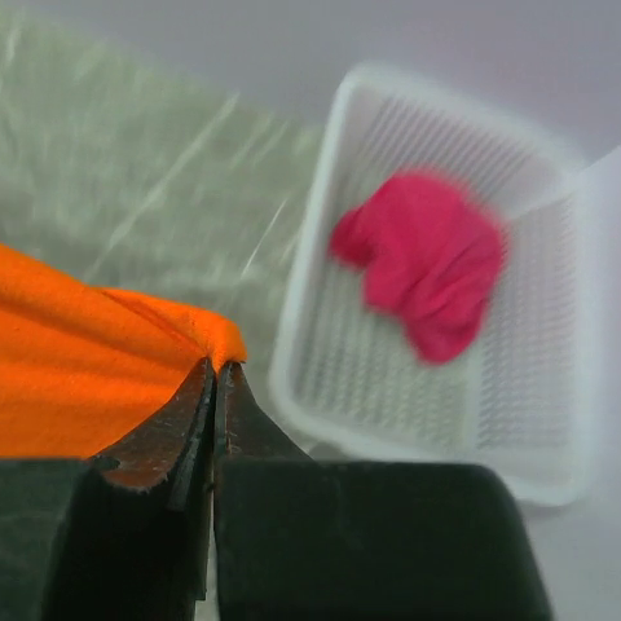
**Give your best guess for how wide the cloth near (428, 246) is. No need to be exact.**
approx. 16 cm

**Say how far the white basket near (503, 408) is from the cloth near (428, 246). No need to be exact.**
approx. 17 cm

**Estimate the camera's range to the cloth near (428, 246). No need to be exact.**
approx. 47 cm

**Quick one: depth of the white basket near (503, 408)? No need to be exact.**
approx. 47 cm

